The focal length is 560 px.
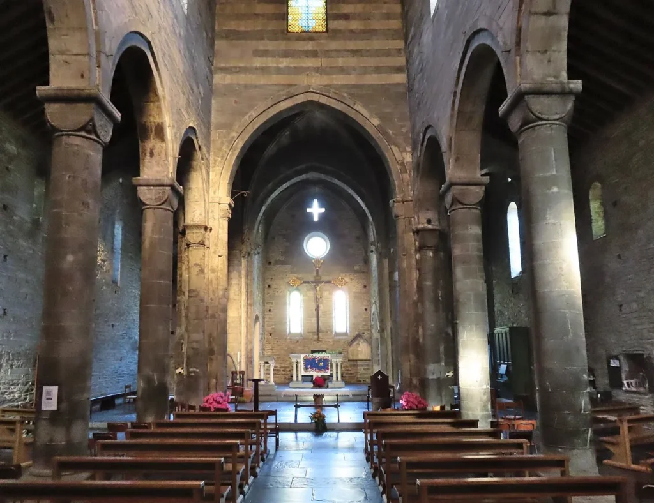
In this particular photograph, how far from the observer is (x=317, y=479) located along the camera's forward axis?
783 centimetres

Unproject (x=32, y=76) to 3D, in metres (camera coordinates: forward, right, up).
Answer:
(10.98, -5.78, 3.42)

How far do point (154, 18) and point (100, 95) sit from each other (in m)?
3.81

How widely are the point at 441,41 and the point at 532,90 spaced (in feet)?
19.0

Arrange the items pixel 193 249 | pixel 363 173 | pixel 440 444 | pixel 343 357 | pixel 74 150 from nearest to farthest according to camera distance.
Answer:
pixel 440 444
pixel 74 150
pixel 193 249
pixel 363 173
pixel 343 357

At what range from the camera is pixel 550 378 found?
690 cm

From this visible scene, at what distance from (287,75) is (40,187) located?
733cm

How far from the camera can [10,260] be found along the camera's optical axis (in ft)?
39.0

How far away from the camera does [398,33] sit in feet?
55.2

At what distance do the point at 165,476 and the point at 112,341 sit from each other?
40.6 feet

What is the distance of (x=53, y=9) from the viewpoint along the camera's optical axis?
23.5ft

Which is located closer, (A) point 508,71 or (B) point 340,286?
(A) point 508,71

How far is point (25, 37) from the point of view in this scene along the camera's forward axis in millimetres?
9750

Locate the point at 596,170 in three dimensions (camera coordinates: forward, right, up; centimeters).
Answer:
(1286, 618, 187)

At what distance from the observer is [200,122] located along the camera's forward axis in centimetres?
1436

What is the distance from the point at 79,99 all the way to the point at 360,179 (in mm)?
16372

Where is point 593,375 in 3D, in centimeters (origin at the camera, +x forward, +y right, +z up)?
(1309, 623, -290)

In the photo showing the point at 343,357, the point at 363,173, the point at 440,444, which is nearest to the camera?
the point at 440,444

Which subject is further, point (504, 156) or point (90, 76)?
point (504, 156)

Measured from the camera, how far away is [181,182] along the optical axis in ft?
49.6

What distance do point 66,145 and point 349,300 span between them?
22.3 m

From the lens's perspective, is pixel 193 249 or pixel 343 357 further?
pixel 343 357

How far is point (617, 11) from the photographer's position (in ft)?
31.1
